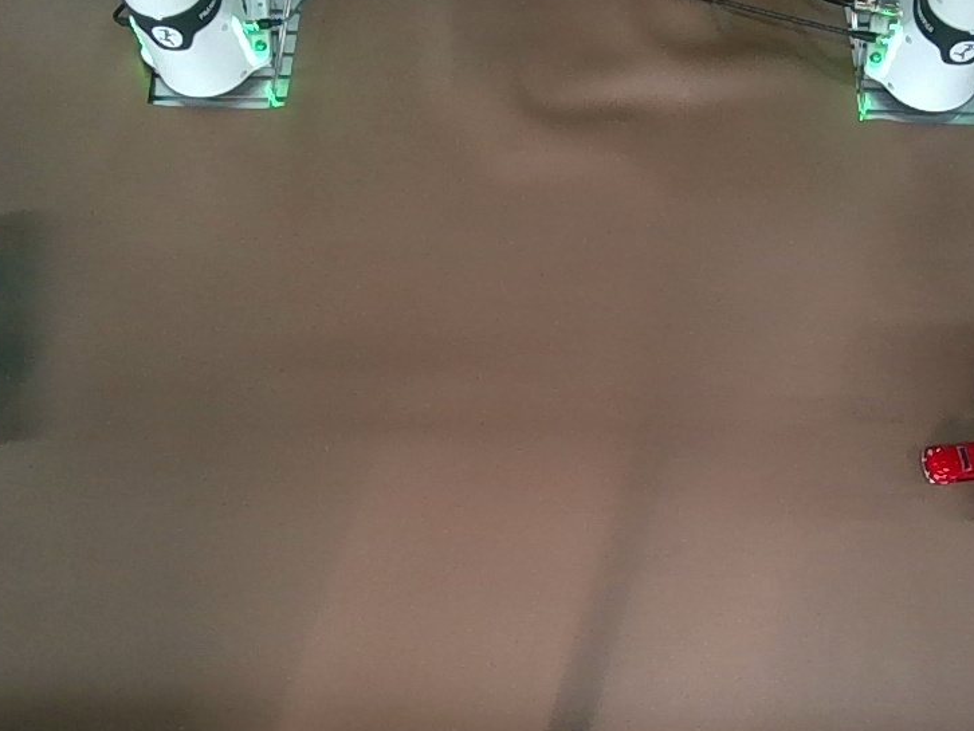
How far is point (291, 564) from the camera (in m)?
1.040
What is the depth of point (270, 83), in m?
1.272
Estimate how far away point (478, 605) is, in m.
1.031
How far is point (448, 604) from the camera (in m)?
1.030
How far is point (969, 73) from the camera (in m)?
1.183
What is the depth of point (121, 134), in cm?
123.6
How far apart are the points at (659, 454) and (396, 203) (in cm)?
49.8
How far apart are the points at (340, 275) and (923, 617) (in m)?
0.845
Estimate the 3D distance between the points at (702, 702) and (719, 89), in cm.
83.2
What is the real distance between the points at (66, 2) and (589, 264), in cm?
89.4
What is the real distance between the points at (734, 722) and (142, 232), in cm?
98.7
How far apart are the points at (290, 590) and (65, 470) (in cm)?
32.9
